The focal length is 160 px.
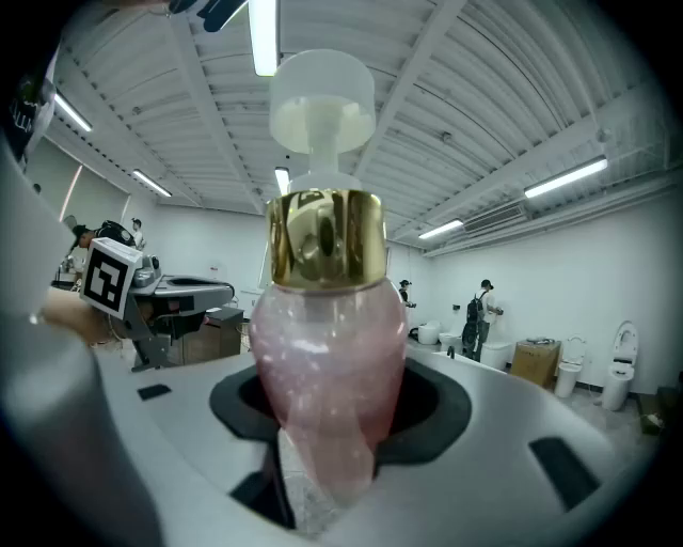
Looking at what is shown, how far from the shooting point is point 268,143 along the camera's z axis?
1.725 meters

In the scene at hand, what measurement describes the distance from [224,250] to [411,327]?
5.491m

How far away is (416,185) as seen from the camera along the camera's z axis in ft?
7.249

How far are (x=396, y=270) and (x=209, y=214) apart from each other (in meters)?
5.539

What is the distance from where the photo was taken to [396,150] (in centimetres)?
165.0

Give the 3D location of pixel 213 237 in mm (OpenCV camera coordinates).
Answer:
(-3428, -907, 3613)

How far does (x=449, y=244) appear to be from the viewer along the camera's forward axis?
11.692 ft

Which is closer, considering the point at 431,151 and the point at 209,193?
the point at 431,151

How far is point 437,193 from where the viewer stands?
7.449 ft

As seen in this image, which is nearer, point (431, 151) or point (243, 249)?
point (431, 151)

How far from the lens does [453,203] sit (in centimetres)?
220.1

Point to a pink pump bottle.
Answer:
(327, 354)

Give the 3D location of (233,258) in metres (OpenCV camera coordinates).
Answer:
(-2.795, -0.348, 3.683)

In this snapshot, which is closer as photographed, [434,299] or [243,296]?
[243,296]

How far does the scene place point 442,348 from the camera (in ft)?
9.705

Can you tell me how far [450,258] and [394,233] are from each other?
168.4 cm

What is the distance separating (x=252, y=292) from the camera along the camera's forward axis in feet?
10.874

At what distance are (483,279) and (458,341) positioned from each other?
143.9 centimetres
